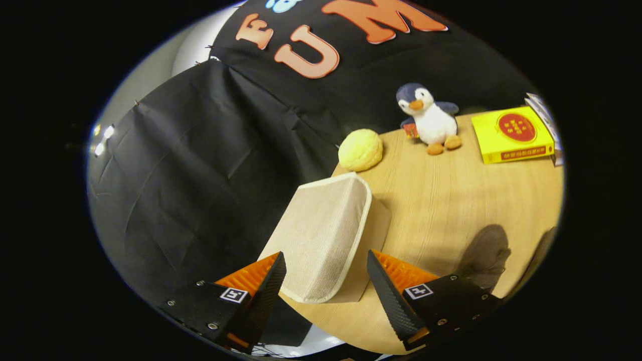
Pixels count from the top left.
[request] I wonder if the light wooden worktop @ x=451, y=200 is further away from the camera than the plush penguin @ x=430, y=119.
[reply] nope
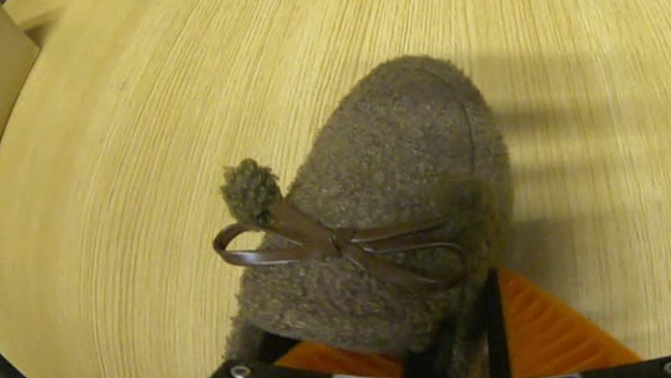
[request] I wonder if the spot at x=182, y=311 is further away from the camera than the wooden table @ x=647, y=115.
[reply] yep
